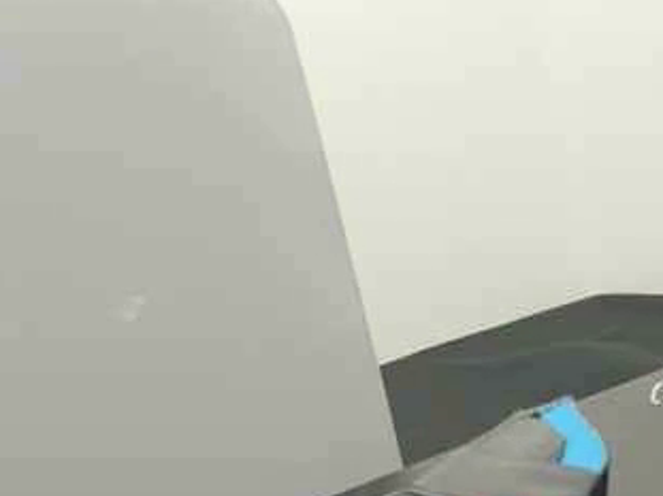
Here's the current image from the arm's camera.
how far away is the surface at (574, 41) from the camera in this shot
Looks like 1.29 m.

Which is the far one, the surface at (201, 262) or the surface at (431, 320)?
The surface at (431, 320).

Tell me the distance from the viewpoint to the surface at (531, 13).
I'd say 1.34 m.

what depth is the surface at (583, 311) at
1.26 m.

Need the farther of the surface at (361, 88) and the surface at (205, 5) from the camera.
The surface at (361, 88) is the farther one.

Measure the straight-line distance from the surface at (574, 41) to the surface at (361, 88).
My estimate is 0.30 m.

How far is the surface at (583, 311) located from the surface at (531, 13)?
Around 0.42 m, point to point.

